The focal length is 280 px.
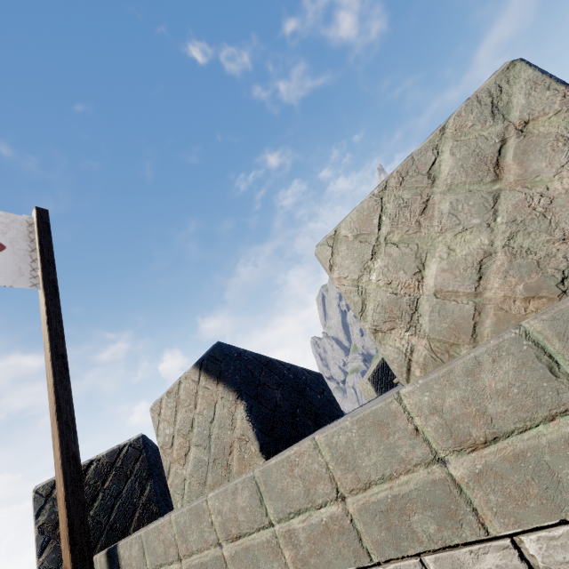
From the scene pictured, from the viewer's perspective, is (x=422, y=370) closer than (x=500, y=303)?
No

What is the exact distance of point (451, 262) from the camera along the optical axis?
1386 mm

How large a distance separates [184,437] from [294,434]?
3.40ft

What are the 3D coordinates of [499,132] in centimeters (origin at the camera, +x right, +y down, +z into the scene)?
(99, -70, 131)

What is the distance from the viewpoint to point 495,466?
1007mm

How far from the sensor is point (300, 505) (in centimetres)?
148

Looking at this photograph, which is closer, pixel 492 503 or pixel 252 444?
pixel 492 503

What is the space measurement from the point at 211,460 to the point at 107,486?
7.21 feet

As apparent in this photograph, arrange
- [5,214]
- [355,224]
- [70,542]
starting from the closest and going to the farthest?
1. [355,224]
2. [70,542]
3. [5,214]

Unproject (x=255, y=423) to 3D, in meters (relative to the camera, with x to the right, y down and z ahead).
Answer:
(-0.22, 1.04, 2.13)

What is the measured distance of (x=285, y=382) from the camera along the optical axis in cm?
264

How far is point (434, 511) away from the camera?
43.7 inches

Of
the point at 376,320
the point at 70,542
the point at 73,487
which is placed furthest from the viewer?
the point at 73,487

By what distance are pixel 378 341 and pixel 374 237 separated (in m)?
0.59

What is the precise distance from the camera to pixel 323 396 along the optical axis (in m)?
2.88

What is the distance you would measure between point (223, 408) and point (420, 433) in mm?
1586

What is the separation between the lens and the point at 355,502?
130 cm

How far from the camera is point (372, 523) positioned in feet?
4.10

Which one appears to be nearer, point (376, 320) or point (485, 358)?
point (485, 358)

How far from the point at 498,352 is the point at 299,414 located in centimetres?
183

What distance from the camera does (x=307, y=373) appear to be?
2.95m

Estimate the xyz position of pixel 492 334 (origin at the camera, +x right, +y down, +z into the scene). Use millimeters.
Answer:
(927, 223, 1265)

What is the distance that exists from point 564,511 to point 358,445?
0.68 meters
